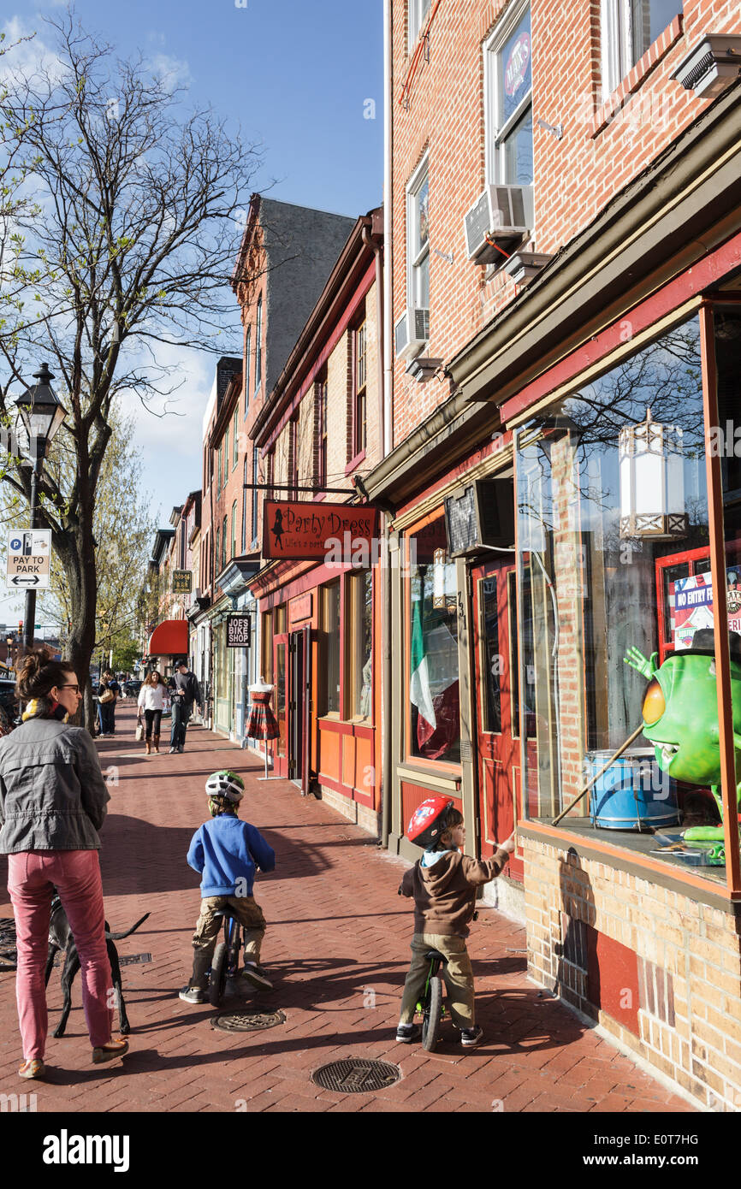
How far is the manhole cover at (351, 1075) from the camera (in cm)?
414.8
